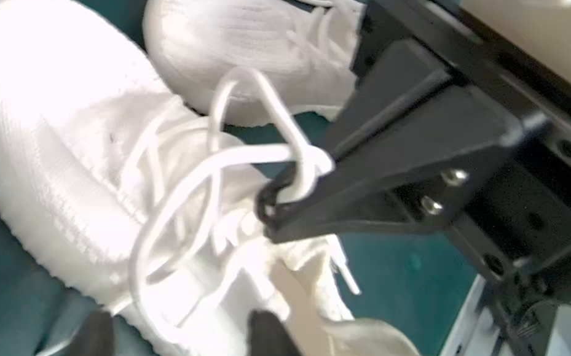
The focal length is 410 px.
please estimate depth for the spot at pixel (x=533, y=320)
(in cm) 41.8 cm
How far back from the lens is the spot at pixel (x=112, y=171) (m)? 0.166 m
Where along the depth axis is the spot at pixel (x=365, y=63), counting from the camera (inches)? 7.4 in
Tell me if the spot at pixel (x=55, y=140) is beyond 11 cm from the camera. yes
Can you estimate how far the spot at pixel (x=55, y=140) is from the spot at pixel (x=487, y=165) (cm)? 15.6 cm
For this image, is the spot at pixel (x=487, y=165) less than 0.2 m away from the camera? yes
